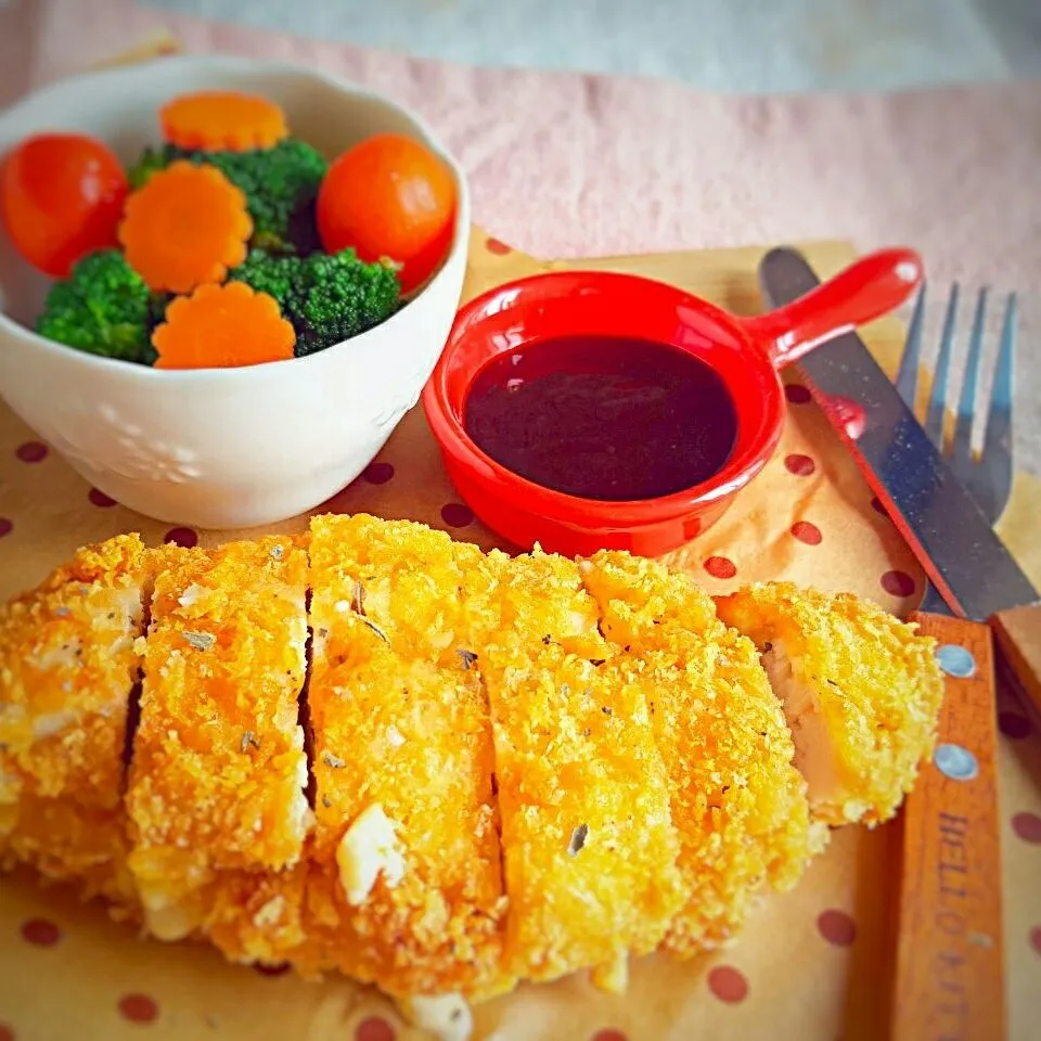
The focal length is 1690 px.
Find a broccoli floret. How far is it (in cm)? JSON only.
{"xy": [264, 188], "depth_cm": 39.2}
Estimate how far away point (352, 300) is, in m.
0.36
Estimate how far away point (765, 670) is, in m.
0.35
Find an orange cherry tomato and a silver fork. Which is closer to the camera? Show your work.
Orange cherry tomato: pixel (389, 205), depth ≈ 37.8 cm
Silver fork: pixel (968, 408), depth ≈ 43.3 cm
Comparison: 37.8 < 43.3
Answer: orange cherry tomato
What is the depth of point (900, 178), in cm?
54.5
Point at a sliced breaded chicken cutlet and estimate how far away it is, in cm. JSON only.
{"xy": [401, 762], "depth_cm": 31.9}
